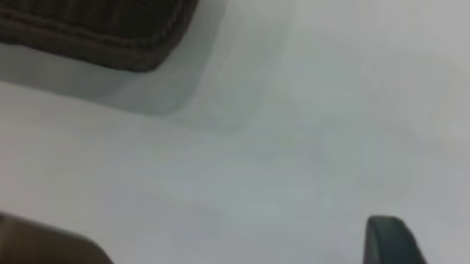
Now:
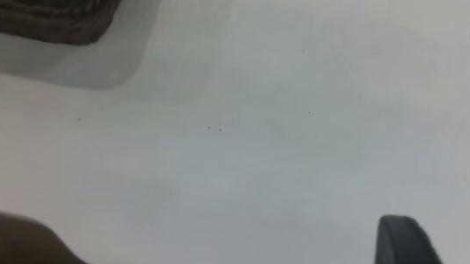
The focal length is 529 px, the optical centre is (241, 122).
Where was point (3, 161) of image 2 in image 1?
[62, 180]
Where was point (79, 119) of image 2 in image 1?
[135, 144]
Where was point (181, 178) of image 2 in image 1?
[230, 206]
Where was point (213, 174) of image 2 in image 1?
[260, 205]
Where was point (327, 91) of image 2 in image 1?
[377, 129]
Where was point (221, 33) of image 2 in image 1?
[275, 67]
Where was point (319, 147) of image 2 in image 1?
[368, 185]
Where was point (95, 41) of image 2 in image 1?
[153, 69]
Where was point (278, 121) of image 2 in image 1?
[327, 156]
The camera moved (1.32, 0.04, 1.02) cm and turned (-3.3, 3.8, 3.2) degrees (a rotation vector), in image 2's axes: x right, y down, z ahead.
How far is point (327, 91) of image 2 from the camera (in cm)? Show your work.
Match in image 1: (377, 129)
Lens distortion: small
Without the rotation = (377, 129) rotated by (3.3, -3.8, -3.2) degrees = (340, 92)
Disparity in x = 340 - 327 = 13 px
Pixels from centre = 340 - 241 = 99 px
Depth = (focal length * move right - pixels from centre * move ahead) / disparity = (529 * 1.32 - 99 * 1.02) / 13 = (698.28 - 100.98) / 13 = 597.3 / 13 = 45.9 cm
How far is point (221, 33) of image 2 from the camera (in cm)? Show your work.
Match in image 1: (275, 67)
Lens distortion: small
Without the rotation = (275, 67) rotated by (3.3, -3.8, -3.2) degrees = (236, 35)
Disparity in x = 236 - 221 = 15 px
Pixels from centre = 236 - 241 = -5 px
Depth = (focal length * move right - pixels from centre * move ahead) / disparity = (529 * 1.32 - (-5) * 1.02) / 15 = (698.28 - (-5.1)) / 15 = 703.38 / 15 = 46.9 cm
